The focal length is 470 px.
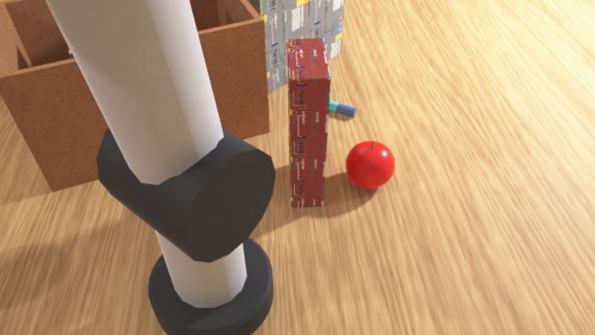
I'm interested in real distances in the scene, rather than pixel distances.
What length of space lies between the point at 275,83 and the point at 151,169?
1.517 feet

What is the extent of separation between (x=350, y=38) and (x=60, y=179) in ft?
1.794

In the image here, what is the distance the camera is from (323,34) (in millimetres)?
772

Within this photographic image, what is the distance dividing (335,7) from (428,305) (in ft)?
1.595

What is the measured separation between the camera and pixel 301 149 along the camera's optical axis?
509 millimetres

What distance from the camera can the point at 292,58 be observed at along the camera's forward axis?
47.5 centimetres

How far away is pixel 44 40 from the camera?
0.654 meters

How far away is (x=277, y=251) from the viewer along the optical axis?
0.527 metres

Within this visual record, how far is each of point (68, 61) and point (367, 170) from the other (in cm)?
35.3

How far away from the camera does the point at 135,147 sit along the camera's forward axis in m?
0.294

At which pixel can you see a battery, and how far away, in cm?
(343,109), 69.7 cm

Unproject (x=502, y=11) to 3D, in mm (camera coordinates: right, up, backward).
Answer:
(391, 299, -939)

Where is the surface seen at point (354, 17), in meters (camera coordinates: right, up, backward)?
(0.109, 0.290, -0.930)

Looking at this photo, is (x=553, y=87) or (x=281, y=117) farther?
(x=553, y=87)

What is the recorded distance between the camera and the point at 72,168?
58.1 cm

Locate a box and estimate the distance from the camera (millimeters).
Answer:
(307,119), 482 millimeters

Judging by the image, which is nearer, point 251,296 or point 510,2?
point 251,296

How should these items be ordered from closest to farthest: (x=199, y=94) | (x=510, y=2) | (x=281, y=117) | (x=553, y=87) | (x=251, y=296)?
(x=199, y=94)
(x=251, y=296)
(x=281, y=117)
(x=553, y=87)
(x=510, y=2)

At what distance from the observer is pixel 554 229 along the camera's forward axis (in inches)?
21.71
